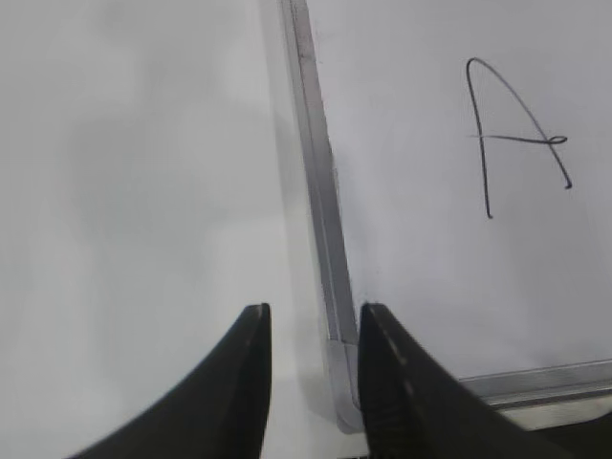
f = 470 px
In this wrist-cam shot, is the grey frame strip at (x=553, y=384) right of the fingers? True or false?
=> True.
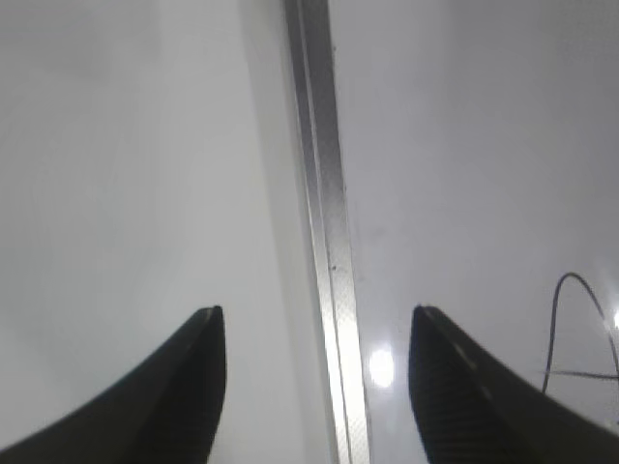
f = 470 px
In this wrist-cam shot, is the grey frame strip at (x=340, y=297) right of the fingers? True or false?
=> True.
